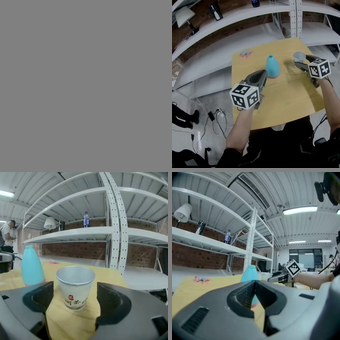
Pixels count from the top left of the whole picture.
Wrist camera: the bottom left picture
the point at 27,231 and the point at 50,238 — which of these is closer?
the point at 50,238

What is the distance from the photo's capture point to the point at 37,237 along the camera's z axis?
25.64 inches

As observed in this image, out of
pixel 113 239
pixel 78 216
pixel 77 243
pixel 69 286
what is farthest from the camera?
pixel 77 243

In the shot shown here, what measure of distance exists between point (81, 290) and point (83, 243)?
109.1 centimetres

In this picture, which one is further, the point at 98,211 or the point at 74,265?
the point at 98,211

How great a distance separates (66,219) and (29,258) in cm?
114.8

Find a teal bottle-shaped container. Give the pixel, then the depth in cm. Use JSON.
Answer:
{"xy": [31, 264], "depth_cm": 12.9}

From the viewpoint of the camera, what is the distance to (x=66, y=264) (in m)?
0.424

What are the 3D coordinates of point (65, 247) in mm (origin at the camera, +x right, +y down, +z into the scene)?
(-445, -210, 1276)

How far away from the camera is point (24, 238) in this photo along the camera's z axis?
208.9 centimetres

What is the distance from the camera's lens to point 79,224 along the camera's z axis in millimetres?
1107

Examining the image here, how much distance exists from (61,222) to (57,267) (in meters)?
0.589

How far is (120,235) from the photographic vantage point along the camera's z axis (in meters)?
0.371

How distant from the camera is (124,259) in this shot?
378 mm

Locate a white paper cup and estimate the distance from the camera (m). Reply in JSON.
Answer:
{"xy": [76, 287], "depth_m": 0.082}

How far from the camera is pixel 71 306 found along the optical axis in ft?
0.327

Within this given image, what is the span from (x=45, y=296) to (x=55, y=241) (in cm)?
136.7

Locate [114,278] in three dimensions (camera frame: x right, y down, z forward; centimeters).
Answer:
(15.0, 10.9, 25.1)

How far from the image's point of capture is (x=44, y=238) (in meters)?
0.635
